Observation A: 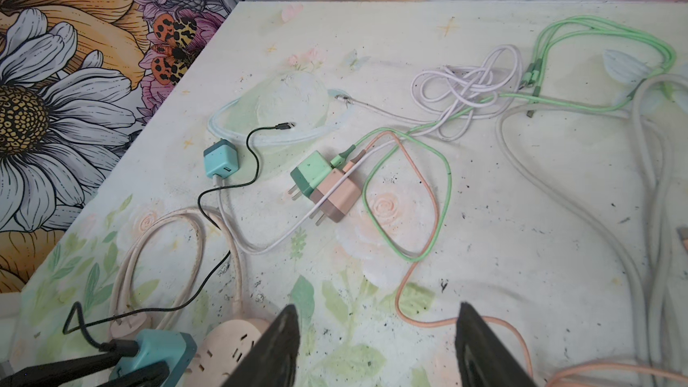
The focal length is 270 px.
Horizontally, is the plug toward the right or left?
left
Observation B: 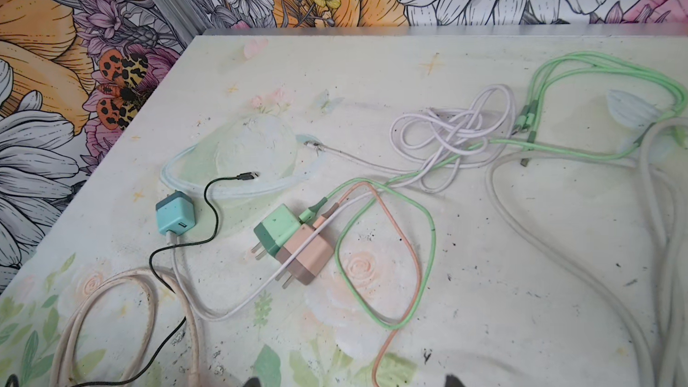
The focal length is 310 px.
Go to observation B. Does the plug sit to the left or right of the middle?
left
